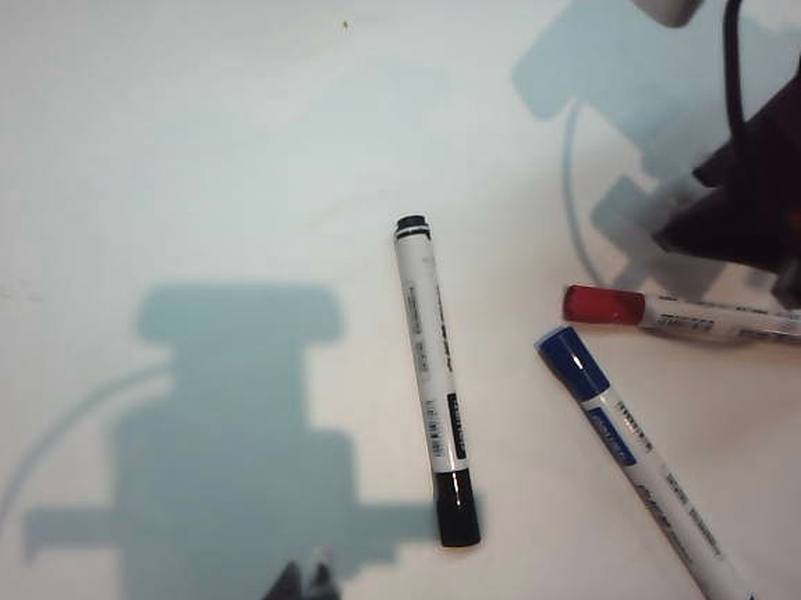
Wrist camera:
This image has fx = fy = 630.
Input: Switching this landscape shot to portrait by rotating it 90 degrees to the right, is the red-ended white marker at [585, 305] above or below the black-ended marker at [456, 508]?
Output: Below
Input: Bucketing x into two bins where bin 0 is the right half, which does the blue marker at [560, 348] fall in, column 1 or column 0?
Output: Column 0
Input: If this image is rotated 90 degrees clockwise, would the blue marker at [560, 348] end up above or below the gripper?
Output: Below
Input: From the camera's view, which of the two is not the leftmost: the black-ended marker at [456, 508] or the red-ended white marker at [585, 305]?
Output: The red-ended white marker
